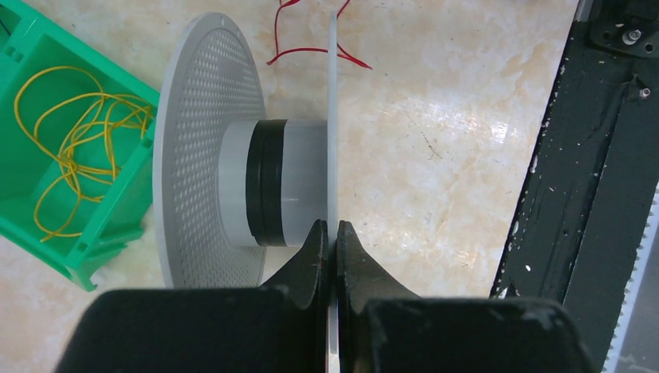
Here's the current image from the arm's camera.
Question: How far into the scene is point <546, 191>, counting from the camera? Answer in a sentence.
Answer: Looking through the camera, point <546, 191> is about 31.7 cm away.

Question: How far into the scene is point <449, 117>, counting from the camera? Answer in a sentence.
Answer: Looking through the camera, point <449, 117> is about 32.0 cm away.

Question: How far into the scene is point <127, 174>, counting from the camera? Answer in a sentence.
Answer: Looking through the camera, point <127, 174> is about 24.0 cm away.

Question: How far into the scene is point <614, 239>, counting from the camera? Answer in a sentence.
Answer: Looking through the camera, point <614, 239> is about 31.3 cm away.

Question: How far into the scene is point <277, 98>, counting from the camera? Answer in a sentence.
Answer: Looking through the camera, point <277, 98> is about 32.0 cm away.

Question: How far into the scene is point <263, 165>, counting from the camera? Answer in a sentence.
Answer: Looking through the camera, point <263, 165> is about 17.7 cm away.

